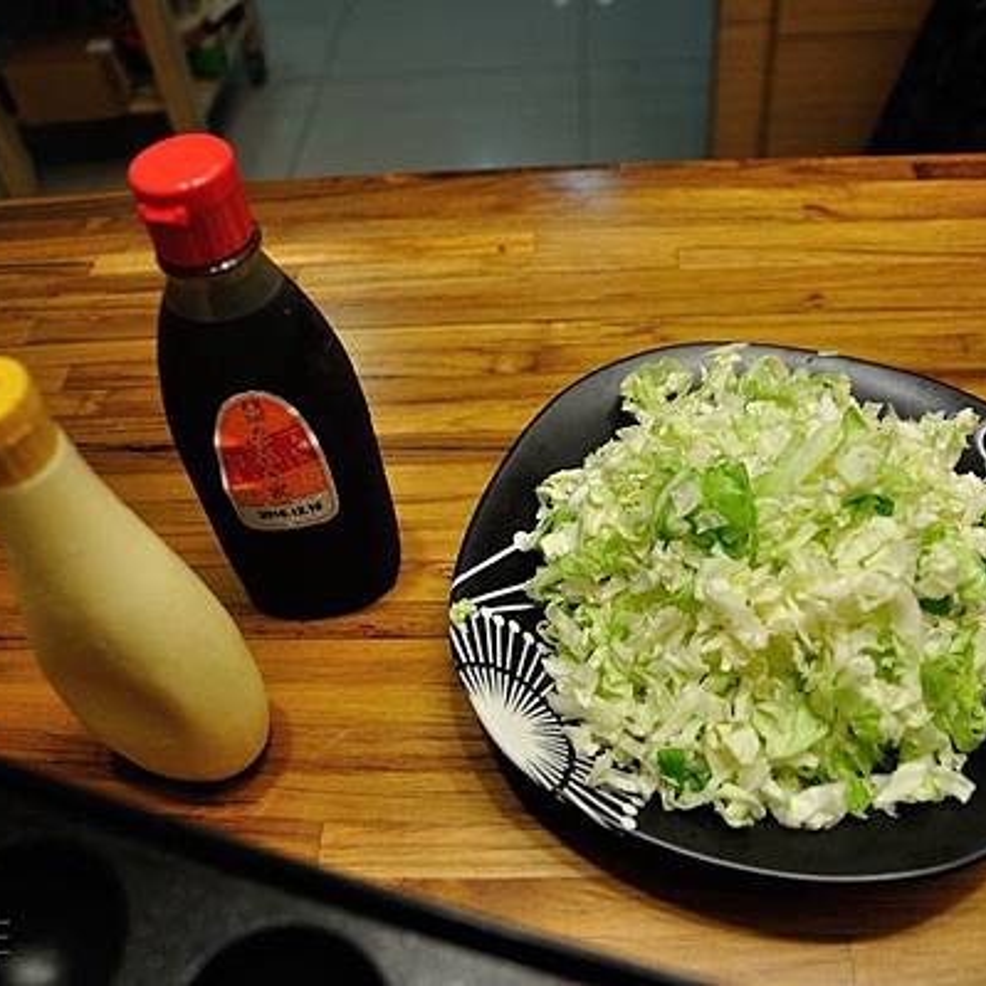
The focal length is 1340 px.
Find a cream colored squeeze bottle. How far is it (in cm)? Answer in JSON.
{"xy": [102, 589], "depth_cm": 39.7}
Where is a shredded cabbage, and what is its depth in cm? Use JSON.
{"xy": [784, 599], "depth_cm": 46.3}
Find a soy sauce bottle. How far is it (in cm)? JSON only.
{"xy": [263, 396], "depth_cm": 45.0}
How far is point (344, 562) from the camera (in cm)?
52.4
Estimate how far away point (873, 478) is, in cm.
49.4
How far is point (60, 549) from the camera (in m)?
0.383
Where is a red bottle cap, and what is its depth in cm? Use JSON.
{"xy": [191, 201], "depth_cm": 39.2}
